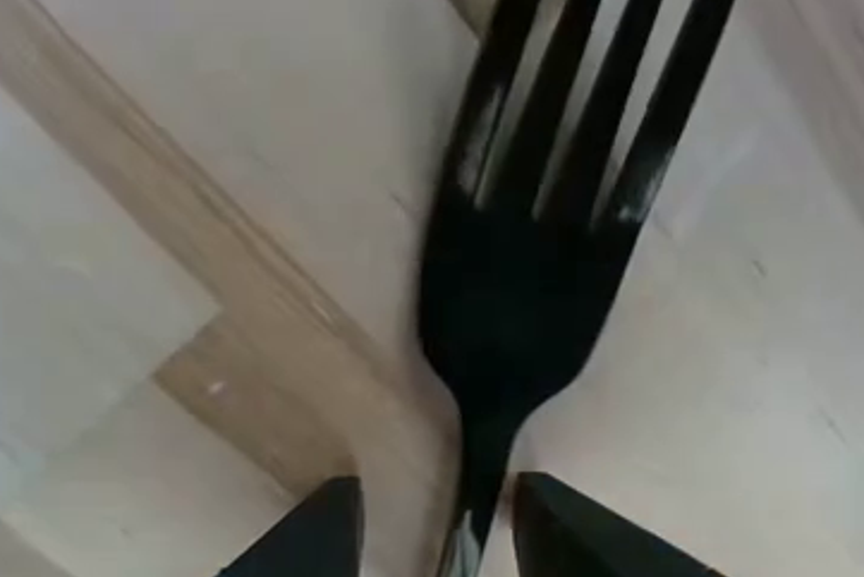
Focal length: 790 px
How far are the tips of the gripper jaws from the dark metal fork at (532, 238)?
0.041 meters

